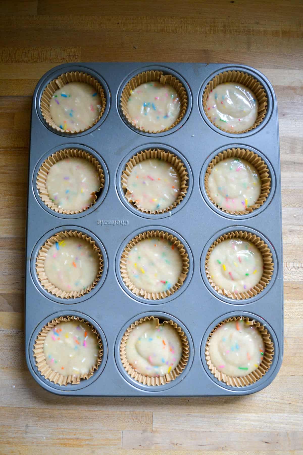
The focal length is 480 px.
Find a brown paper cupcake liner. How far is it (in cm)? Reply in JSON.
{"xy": [42, 357], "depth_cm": 50.5}
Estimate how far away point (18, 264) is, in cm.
53.6
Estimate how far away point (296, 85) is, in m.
0.557
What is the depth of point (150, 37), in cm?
56.1
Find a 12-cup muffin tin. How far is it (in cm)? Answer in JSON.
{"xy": [134, 221], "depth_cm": 51.1}
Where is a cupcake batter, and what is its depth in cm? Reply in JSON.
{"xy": [153, 348], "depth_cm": 50.7}
